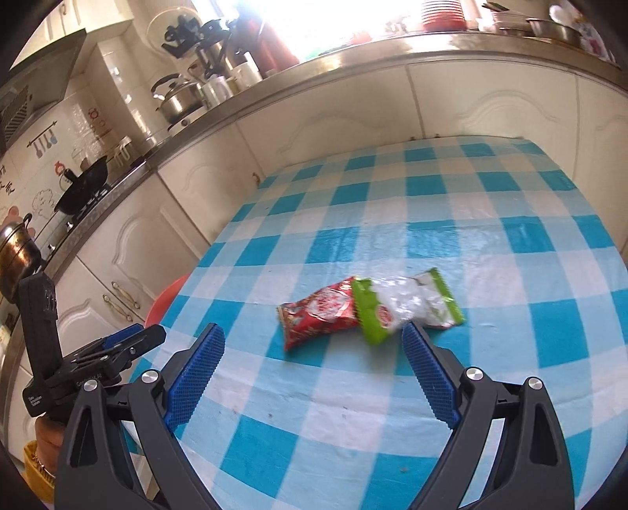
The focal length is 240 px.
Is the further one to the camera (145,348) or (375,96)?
(375,96)

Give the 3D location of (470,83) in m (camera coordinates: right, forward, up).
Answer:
(0.286, 0.287, 0.327)

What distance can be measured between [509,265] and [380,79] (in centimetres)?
39.1

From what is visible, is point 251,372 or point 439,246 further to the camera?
point 439,246

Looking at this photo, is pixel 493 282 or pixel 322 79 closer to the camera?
pixel 493 282

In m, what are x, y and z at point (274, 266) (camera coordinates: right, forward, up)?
(-0.050, 0.289, -0.007)

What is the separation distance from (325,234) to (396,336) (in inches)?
6.38

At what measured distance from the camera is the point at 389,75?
13.25 inches

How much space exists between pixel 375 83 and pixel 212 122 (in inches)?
15.34

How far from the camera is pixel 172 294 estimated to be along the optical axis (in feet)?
1.71

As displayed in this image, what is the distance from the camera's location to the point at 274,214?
0.39 m

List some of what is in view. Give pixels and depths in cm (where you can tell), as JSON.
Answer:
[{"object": "red snack wrapper", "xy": [320, 316], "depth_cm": 18.8}, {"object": "green-and-clear wrapper", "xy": [404, 304]}, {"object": "blue checked tablecloth", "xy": [451, 235], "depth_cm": 22.0}]

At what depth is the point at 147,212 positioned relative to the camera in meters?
0.67

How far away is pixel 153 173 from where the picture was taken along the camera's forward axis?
677 millimetres

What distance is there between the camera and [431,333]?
0.527ft

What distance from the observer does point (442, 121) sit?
14.57 inches

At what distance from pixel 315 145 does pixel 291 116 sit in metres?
0.09

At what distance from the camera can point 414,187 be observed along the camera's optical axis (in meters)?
0.30
